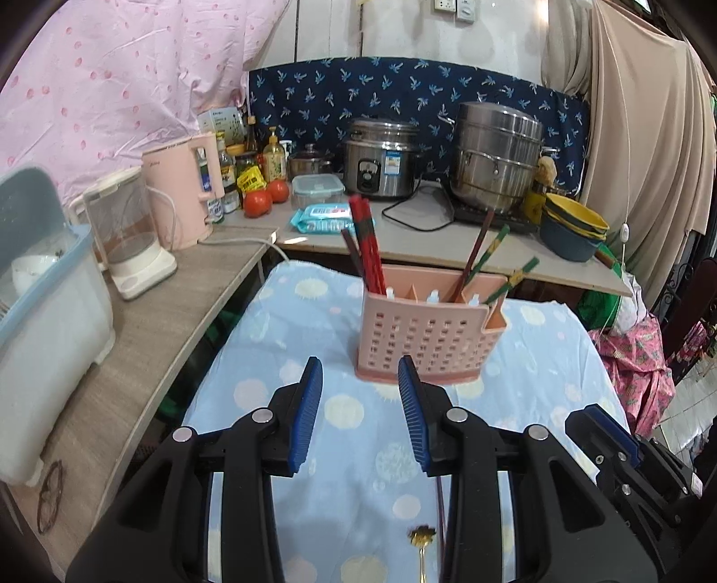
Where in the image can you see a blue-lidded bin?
[45, 314]

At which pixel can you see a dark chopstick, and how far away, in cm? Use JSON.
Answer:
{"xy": [442, 511], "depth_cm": 21.7}

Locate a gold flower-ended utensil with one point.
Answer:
[422,545]

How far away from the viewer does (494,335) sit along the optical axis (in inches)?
12.36

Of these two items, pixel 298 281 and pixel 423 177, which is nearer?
pixel 298 281

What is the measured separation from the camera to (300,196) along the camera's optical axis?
72.7cm

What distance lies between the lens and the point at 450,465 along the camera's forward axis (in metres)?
0.063

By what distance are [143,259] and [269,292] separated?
0.902 ft

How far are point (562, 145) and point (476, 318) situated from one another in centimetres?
102.1

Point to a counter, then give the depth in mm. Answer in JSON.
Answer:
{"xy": [403, 242], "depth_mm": 635}

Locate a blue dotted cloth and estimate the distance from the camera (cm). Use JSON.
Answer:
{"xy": [341, 449], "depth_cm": 27.8}

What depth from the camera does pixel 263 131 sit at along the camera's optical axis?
3.277 feet

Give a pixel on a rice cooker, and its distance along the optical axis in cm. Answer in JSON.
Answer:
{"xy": [381, 157], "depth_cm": 74.7}

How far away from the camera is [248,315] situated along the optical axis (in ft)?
1.450

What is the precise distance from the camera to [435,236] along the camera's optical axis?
67.7 centimetres

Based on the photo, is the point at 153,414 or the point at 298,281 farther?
the point at 298,281

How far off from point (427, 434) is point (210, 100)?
1148 millimetres

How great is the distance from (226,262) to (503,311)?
55.4cm

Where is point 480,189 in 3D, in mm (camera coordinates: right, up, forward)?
(347, 288, 697)

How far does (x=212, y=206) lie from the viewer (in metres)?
0.653

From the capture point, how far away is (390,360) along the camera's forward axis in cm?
33.7

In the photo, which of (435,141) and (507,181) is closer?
(507,181)

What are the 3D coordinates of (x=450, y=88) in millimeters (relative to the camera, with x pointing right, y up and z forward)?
(341, 759, 789)
